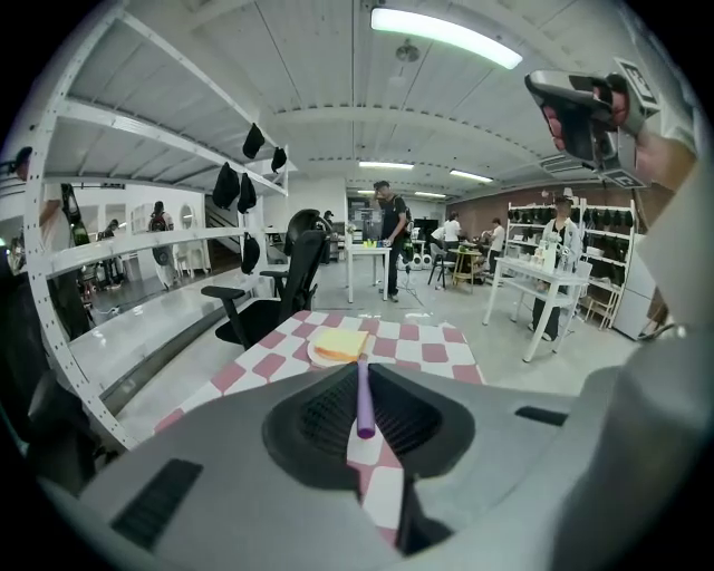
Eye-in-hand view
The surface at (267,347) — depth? 0.45 meters
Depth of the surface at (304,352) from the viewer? 0.44 meters
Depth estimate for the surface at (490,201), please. 3.97 meters
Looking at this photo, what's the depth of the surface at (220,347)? 1.04 meters
